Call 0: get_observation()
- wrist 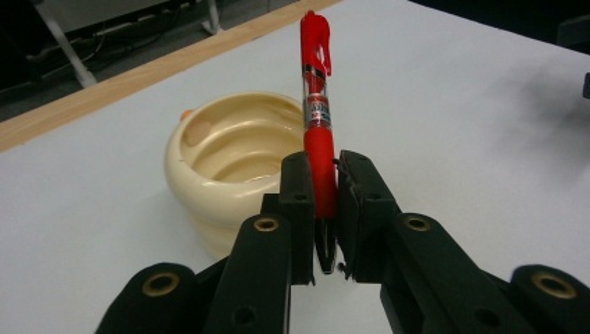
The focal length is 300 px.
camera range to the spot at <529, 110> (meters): 0.34
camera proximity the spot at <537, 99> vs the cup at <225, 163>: cup at <225, 163>
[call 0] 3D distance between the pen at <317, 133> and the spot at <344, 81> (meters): 0.30
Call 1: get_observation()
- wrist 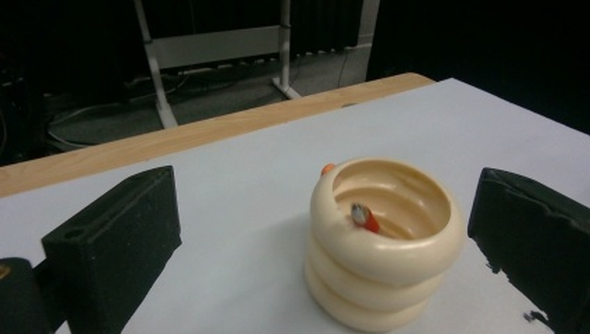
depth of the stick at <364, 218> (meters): 0.18
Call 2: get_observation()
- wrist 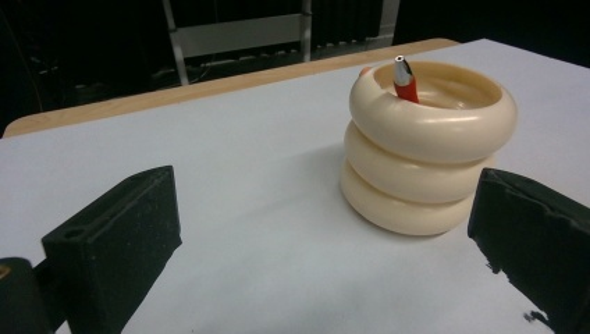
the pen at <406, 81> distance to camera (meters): 0.16
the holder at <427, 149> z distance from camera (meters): 0.17
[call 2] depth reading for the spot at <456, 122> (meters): 0.16
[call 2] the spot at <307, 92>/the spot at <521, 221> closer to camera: spot at <521, 221>
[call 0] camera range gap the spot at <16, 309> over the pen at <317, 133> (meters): 0.11
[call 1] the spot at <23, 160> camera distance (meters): 1.25
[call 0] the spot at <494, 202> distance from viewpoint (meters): 0.26
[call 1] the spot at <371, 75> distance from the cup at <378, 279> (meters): 1.53
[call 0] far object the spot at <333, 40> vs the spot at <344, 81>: spot at <333, 40>
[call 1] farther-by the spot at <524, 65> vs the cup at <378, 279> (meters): 0.64
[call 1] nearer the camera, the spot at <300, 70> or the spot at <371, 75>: spot at <371, 75>
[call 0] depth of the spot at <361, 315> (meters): 0.20
